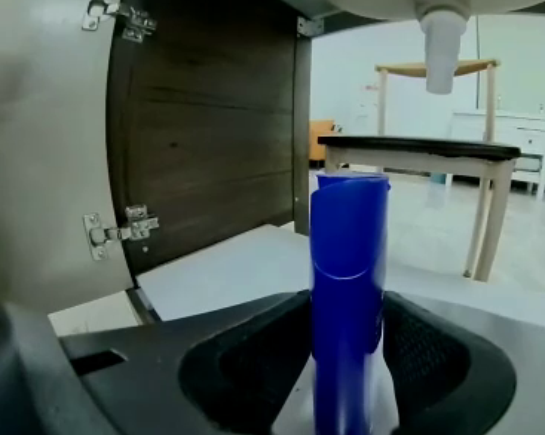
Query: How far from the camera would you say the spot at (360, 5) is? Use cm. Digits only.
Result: 21.2
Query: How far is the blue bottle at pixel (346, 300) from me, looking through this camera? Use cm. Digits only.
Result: 8.9
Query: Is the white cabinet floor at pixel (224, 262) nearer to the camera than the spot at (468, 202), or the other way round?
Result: white cabinet floor at pixel (224, 262)
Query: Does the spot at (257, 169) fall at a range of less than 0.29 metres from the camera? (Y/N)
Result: N.
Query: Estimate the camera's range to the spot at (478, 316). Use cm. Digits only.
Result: 17.0
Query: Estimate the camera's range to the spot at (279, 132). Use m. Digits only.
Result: 0.492
